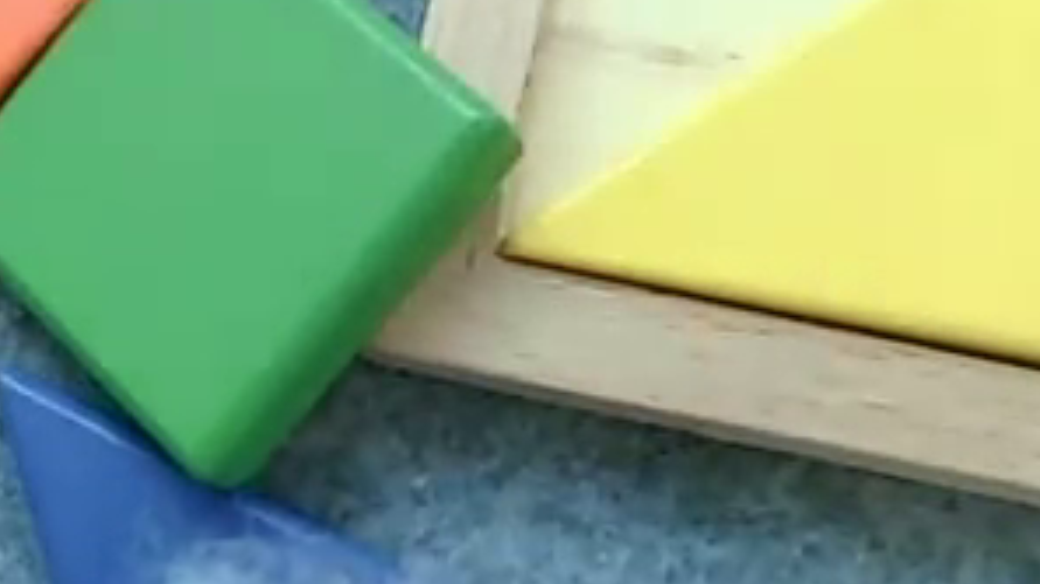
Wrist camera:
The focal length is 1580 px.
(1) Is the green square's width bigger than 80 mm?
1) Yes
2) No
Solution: 2)
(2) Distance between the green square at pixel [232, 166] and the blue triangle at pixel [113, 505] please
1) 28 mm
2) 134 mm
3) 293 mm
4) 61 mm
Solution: 1)
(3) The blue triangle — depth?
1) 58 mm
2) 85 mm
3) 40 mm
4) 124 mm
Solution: 4)
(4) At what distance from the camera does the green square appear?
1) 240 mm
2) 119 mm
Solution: 2)
